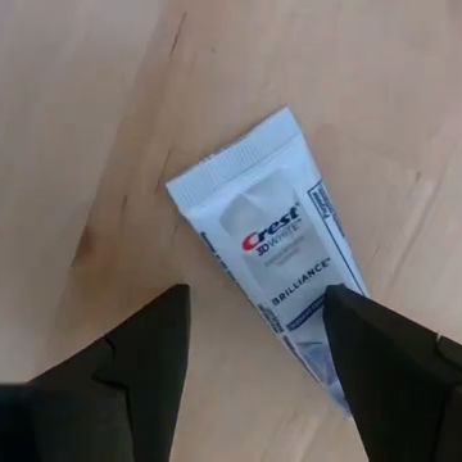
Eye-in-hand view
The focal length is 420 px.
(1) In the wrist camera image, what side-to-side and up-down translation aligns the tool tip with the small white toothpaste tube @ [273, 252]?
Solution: Move 3 millimeters right and 16 millimeters up.
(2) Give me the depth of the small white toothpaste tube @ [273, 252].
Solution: About 103 millimeters.
